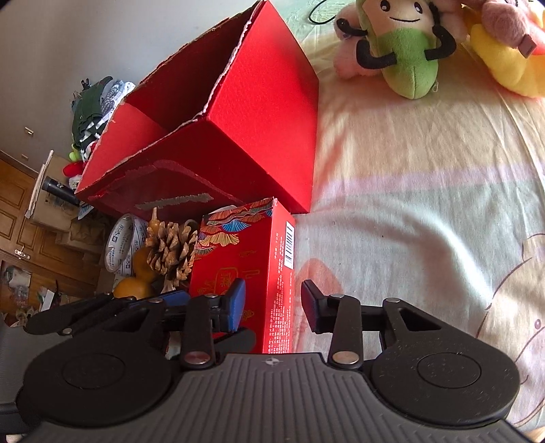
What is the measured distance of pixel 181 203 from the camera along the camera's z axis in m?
0.231

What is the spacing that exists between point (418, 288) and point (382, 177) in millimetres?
95

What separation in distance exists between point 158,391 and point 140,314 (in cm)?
4.2

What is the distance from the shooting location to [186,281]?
0.220 metres

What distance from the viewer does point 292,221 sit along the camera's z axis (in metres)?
0.213

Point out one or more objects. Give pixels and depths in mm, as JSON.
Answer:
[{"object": "large open-topped red carton", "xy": [218, 129], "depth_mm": 131}, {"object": "small red patterned box", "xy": [258, 258], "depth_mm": 176}, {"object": "pine cone", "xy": [171, 252], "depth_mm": 216}]

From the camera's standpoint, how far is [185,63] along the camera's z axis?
0.273 metres

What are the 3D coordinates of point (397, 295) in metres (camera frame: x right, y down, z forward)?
(0.085, 0.051, 0.155)

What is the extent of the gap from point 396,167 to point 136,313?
0.204 metres

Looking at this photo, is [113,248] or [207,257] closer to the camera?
[207,257]

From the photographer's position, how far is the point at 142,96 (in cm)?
33.0

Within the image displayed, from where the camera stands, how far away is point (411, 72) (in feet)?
0.551

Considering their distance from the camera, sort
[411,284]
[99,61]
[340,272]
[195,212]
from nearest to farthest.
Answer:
[411,284]
[340,272]
[195,212]
[99,61]

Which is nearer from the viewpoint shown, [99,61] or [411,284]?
[411,284]

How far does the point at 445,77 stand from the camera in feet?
0.625

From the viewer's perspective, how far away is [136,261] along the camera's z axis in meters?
0.248

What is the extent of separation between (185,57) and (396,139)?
0.887 ft

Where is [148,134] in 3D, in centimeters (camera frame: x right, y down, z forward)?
(-21.6, -14.9, 38.3)
